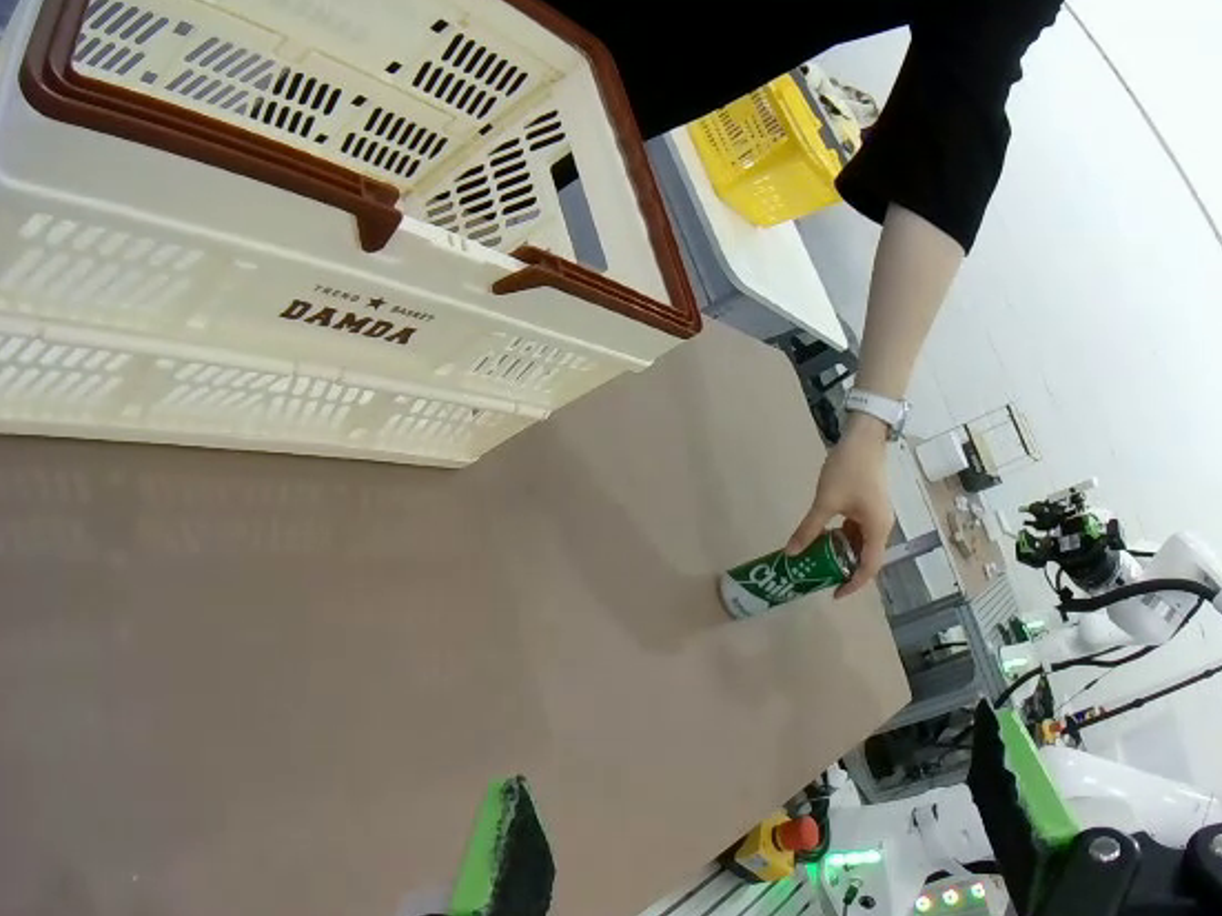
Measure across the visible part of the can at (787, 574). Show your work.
Physical size ≈ 14.0 cm
Edge pixels: (721, 599), (852, 551)
Size in the image = √((852 − 721)² + (599 − 551)²) = 140 px
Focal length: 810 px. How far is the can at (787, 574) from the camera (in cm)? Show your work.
Depth = focal length × physical size ÷ size in the image = 810 × 14.0 ÷ 140 = 81.0 cm
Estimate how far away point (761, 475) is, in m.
1.007
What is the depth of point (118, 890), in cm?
25.8
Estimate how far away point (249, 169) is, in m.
0.211
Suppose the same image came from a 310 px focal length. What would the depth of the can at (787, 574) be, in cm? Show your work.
Depth = focal length × physical size ÷ size in the image = 310 × 14.0 ÷ 140 = 31.0 cm
